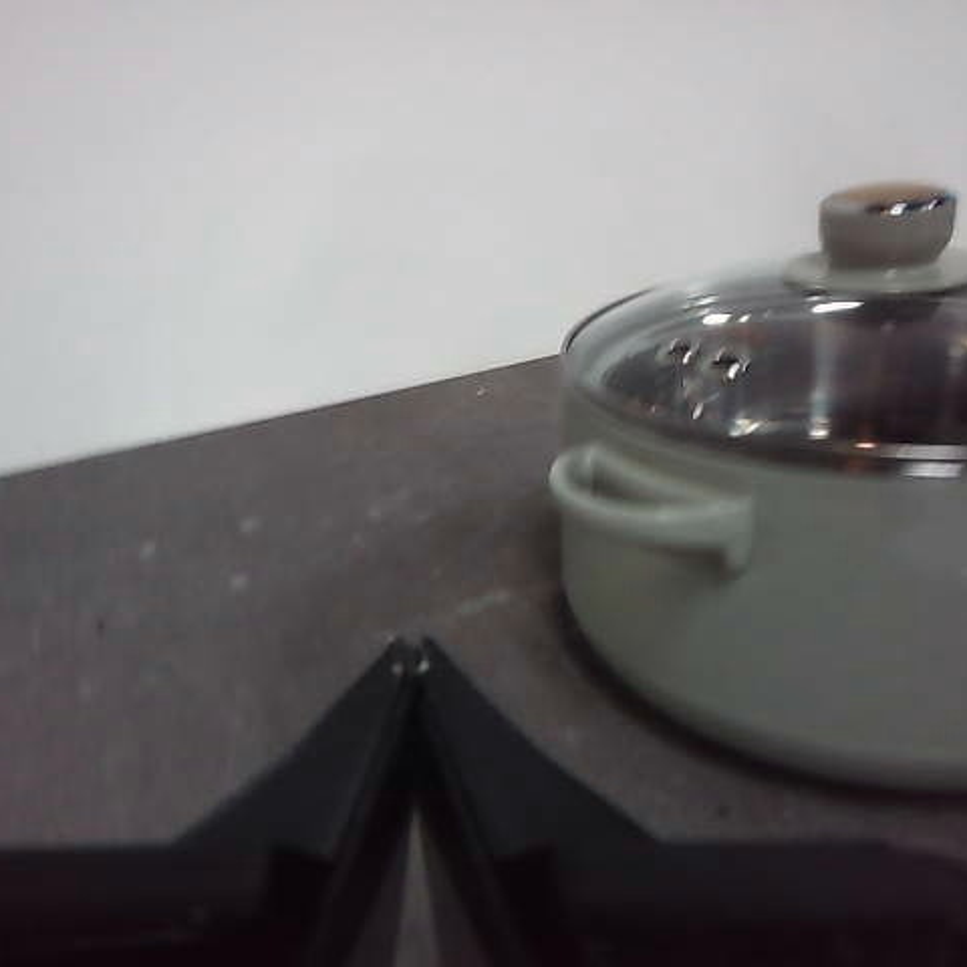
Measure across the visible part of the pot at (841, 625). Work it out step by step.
Actual size ≈ 18.8 cm
Opposite edges: (794, 258), (794, 770)
Size in the image = 770 - 258 = 512 px
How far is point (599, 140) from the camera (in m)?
0.758
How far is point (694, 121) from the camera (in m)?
0.778
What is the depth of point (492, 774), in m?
0.090
